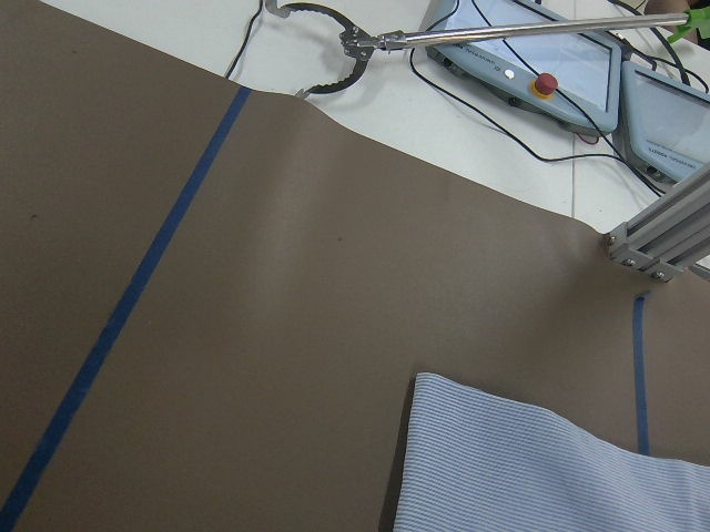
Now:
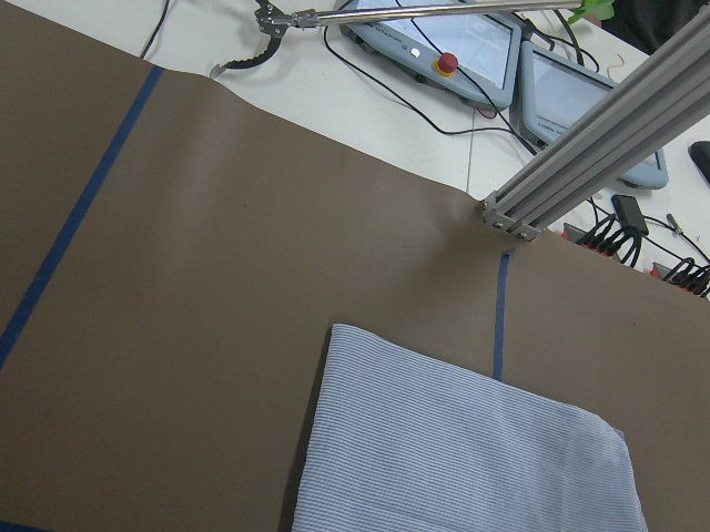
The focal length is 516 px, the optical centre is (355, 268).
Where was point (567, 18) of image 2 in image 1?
[666, 37]
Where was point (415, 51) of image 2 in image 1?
[509, 72]
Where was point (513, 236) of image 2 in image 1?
[646, 276]
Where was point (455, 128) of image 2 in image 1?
[554, 154]
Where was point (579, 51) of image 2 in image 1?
[684, 72]
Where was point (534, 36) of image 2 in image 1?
[633, 55]
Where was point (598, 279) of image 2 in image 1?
out of view
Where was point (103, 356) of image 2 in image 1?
[182, 416]
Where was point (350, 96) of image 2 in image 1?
[439, 121]
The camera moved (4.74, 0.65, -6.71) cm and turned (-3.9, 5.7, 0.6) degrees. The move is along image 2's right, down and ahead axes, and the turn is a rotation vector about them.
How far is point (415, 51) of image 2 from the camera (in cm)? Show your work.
Match in image 1: (509, 72)
Lens distortion: small
With the camera's turn undone = (509, 72) rotated by (3.9, -5.7, -0.6) degrees = (456, 35)
Parallax in x = 456 - 415 = 41 px
Pixels from centre = 456 - 355 = 101 px
Depth = (focal length * move right - pixels from centre * move ahead) / parallax = (516 * 4.74 - 101 * (-6.71)) / 41 = (2445.84 - (-677.71)) / 41 = 3123.55 / 41 = 76.2 cm
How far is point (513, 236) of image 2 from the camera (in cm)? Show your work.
Match in image 1: (646, 276)
Lens distortion: small
With the camera's turn undone = (646, 276) rotated by (3.9, -5.7, -0.6) degrees = (582, 239)
Parallax in x = 582 - 513 = 69 px
Pixels from centre = 582 - 355 = 227 px
Depth = (focal length * move right - pixels from centre * move ahead) / parallax = (516 * 4.74 - 227 * (-6.71)) / 69 = (2445.84 - (-1523.17)) / 69 = 3969.01 / 69 = 57.5 cm
